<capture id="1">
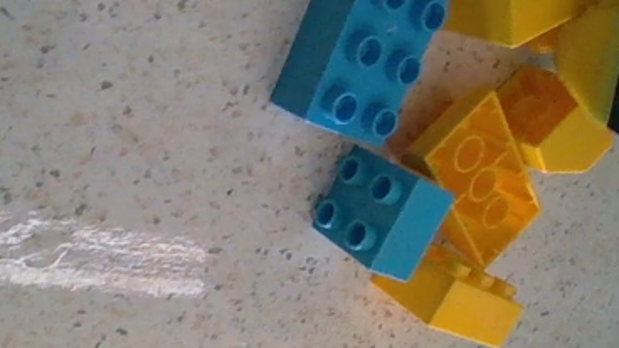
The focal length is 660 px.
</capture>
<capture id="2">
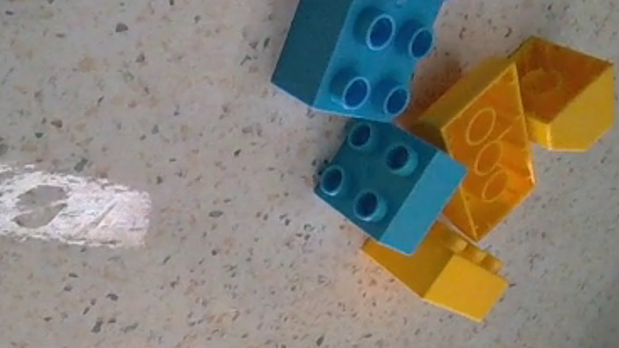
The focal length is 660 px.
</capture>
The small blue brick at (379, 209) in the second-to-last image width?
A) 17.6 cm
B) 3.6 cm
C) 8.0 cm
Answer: B
